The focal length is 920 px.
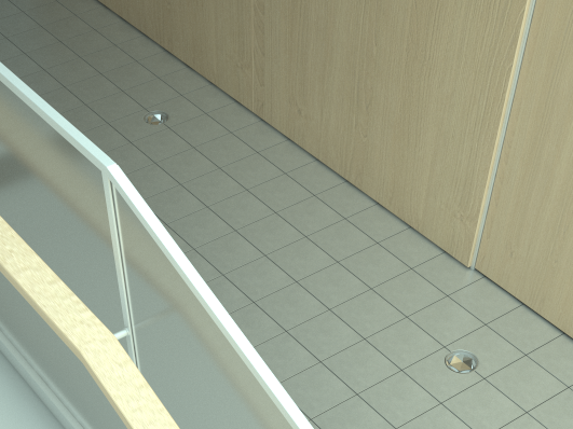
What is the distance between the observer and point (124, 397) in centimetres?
176

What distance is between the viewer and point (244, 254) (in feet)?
19.9

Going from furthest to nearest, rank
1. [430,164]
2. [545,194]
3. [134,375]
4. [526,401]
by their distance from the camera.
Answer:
[430,164]
[545,194]
[526,401]
[134,375]

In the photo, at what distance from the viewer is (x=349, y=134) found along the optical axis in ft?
21.6

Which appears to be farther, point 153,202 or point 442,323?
point 153,202

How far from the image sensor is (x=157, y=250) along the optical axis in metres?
1.73

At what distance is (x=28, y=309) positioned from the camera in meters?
2.58

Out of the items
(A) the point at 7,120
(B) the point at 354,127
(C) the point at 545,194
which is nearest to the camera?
(A) the point at 7,120

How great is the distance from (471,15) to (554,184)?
3.11 feet

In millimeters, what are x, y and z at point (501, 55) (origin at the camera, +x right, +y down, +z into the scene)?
(1084, -741, 5353)

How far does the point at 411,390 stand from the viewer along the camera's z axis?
16.7 ft

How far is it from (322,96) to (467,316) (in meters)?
1.88

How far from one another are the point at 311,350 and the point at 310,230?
44.9 inches

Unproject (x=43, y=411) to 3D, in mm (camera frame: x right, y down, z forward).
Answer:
(-734, 556, 2748)

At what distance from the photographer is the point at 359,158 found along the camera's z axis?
6.56 metres

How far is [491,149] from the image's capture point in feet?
18.3

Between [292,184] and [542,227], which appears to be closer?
[542,227]

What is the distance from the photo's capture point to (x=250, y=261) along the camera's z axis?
19.8 ft

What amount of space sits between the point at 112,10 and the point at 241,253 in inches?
136

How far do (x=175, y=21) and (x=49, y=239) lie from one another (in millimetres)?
5930

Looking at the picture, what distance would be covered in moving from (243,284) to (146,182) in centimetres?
128

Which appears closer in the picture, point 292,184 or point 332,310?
point 332,310

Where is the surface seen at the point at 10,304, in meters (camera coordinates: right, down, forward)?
(-0.80, 0.24, 2.72)
